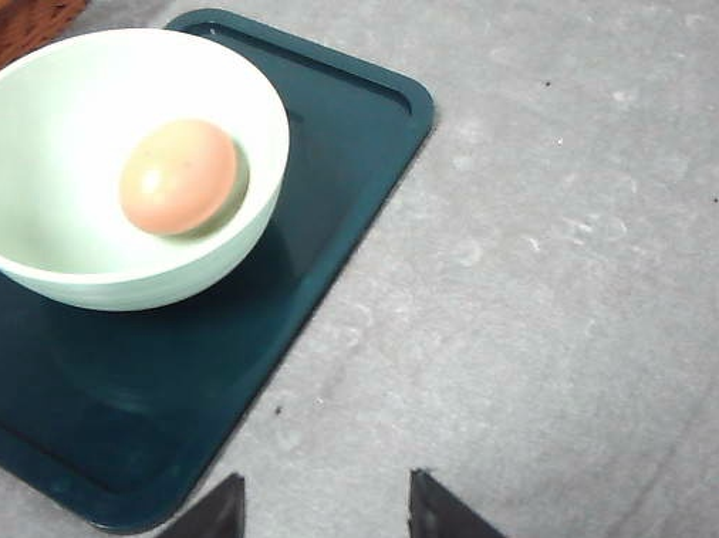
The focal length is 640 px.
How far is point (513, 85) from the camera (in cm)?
35.1
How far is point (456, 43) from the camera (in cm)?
36.7
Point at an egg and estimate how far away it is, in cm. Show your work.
Pixel: (178, 176)
Edge pixels: (128, 219), (228, 135)
Size in the image = sqrt((228 - 128)^2 + (219 - 135)^2) = 131 px
Physical size: about 5.6 cm
Distance = focal length * physical size / size in the image = 640 * 5.6 / 131 = 27.4 cm
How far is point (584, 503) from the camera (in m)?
0.245
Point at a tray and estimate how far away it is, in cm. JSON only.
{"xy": [284, 283], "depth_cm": 28.6}
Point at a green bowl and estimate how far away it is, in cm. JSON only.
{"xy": [71, 213], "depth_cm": 28.5}
